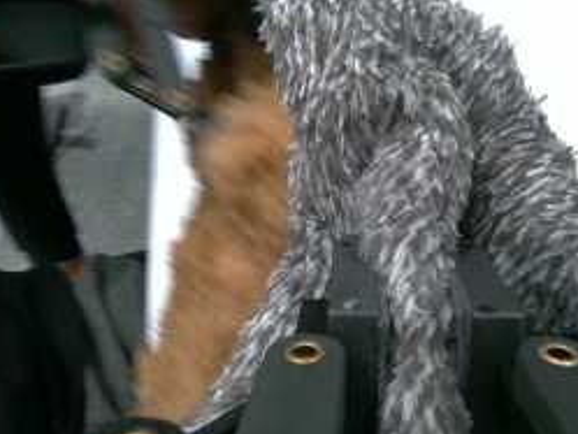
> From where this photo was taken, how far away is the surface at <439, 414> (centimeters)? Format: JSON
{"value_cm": 6.9}
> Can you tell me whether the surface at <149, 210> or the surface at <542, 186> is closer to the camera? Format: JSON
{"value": "surface at <542, 186>"}
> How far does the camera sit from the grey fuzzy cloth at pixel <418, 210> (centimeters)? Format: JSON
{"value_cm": 8.3}
